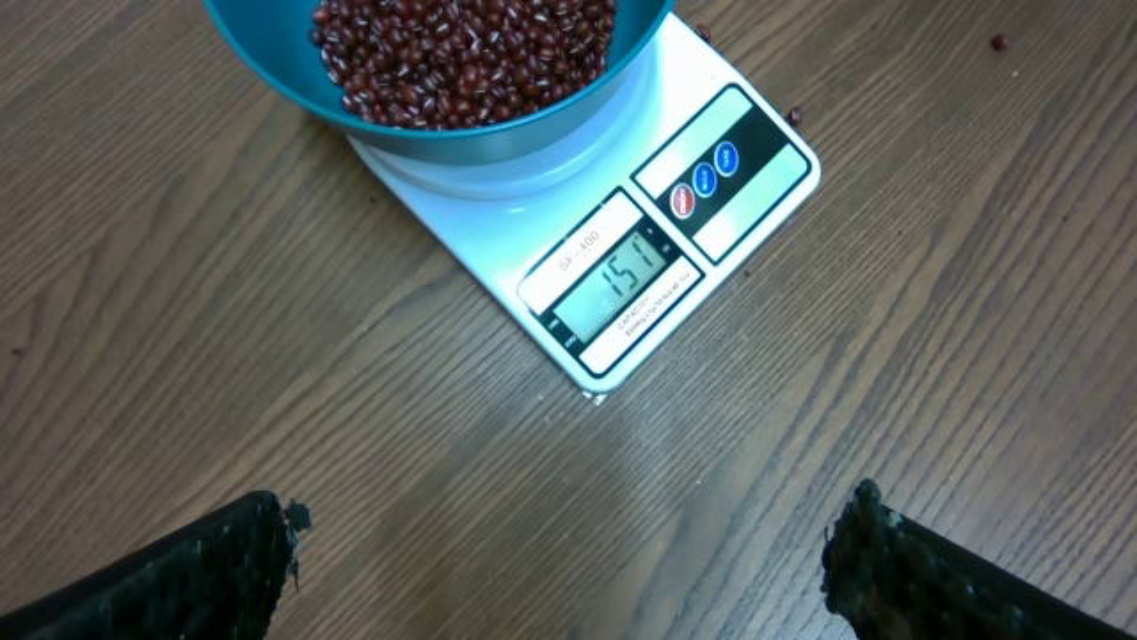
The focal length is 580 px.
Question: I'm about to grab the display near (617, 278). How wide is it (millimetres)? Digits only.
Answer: 21

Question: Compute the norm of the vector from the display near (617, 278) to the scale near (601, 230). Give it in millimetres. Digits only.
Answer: 22

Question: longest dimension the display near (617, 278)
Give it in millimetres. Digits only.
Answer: 51

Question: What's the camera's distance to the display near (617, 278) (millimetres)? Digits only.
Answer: 254

